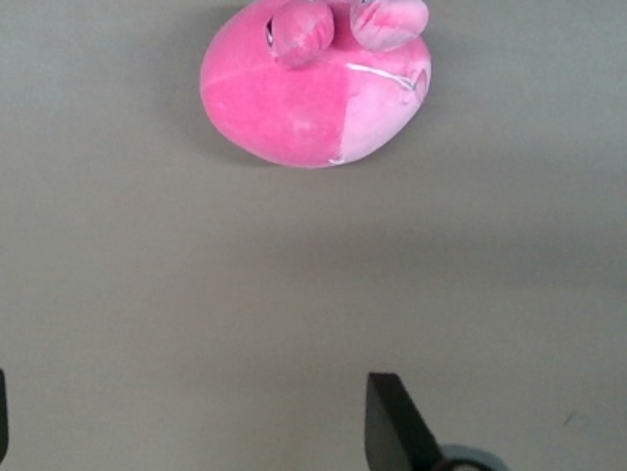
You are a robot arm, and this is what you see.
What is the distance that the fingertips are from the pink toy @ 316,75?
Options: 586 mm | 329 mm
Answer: 329 mm
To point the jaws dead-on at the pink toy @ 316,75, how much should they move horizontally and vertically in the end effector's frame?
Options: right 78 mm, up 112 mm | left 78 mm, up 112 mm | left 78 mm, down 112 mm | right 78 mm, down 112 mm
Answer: right 78 mm, up 112 mm
